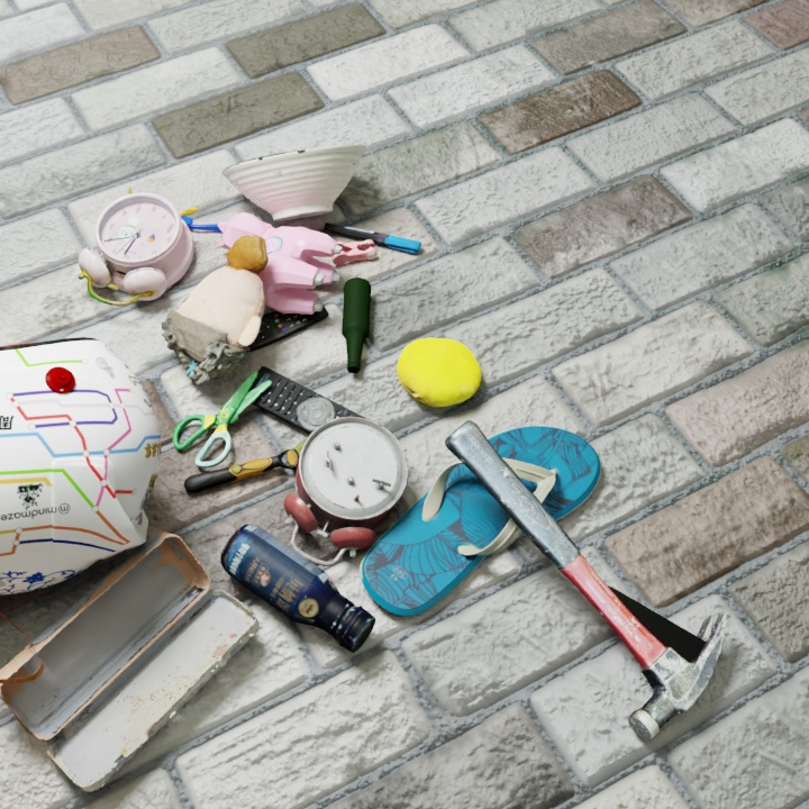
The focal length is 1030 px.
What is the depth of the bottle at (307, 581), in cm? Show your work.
Opposite edges: (228, 540), (368, 637)
Real size parallel to the image plane ≈ 16.3 cm
Size in pixels = √((368 − 228)² + (637 − 540)²) = 170 px
Distance = focal length × real size ÷ size in pixels = 1030 × 16.3 ÷ 170 = 98.8 cm
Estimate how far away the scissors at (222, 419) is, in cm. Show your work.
Opposite edges: (270, 380), (199, 468)
Real size parallel to the image plane ≈ 12.1 cm
Size in pixels = √((270 − 199)² + (468 − 380)²) = 113 px
Distance = focal length × real size ÷ size in pixels = 1030 × 12.1 ÷ 113 = 110.3 cm
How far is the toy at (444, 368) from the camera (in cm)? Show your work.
Opposite edges: (397, 372), (482, 372)
Real size parallel to the image plane ≈ 9.4 cm
Size in pixels = 482 − 397 = 85 px
Distance = focal length × real size ÷ size in pixels = 1030 × 9.4 ÷ 85 = 113.9 cm
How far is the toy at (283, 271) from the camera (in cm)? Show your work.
Opposite edges: (221, 243), (337, 243)
Real size parallel to the image plane ≈ 13.6 cm
Size in pixels = 337 − 221 = 116 px
Distance = focal length × real size ÷ size in pixels = 1030 × 13.6 ÷ 116 = 120.8 cm
